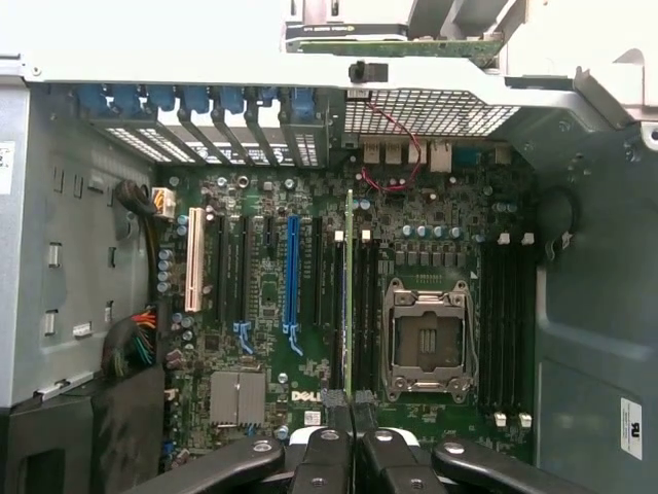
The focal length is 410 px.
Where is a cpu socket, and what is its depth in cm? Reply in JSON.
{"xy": [428, 331], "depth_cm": 33.9}
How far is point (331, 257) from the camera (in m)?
0.346
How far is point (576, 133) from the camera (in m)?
0.233
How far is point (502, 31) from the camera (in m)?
0.287
